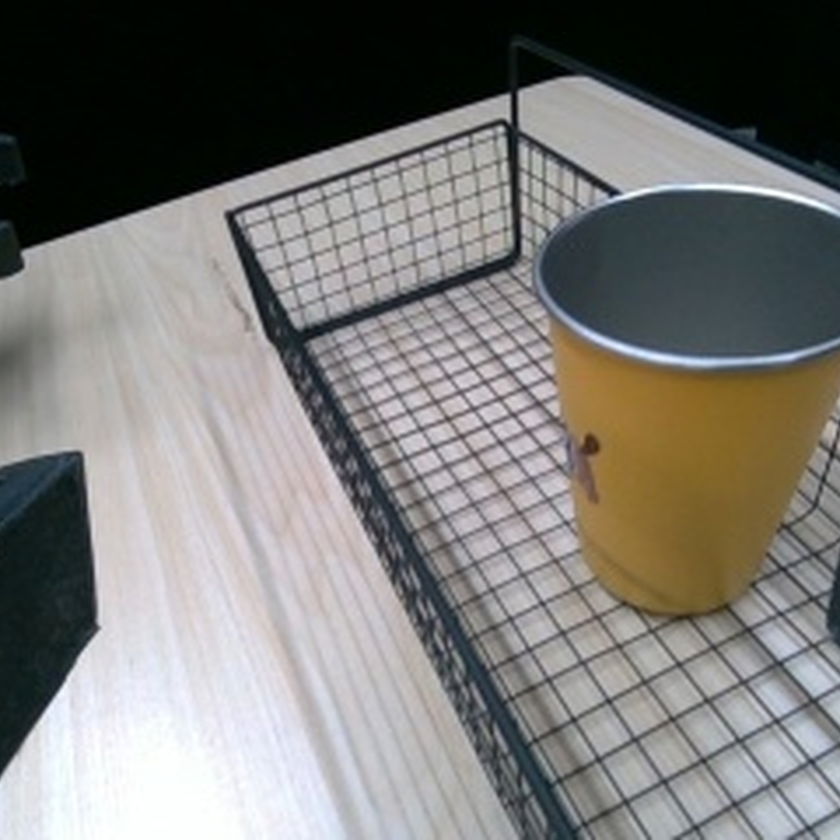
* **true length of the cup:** 4.5 inches
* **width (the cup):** 3.0 inches
